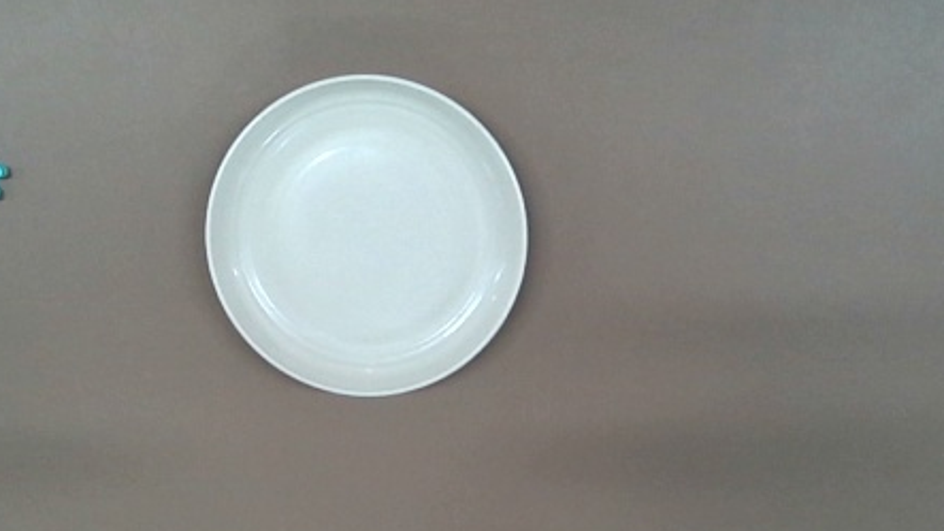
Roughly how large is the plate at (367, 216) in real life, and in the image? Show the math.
Real span ≈ 19.8 cm
Edge pixels: (367, 75), (367, 395)
Span in pixels = 395 − 75 = 320 px
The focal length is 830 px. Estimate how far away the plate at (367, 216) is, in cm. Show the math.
Distance = focal length × real span / span in pixels = 830 × 19.8 / 320 = 51.4 cm
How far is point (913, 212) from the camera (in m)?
0.525
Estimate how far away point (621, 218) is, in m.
0.527
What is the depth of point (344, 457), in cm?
57.2
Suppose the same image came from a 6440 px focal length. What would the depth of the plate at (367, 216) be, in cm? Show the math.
Distance = focal length × real span / span in pixels = 6440 × 19.8 / 320 = 398.5 cm
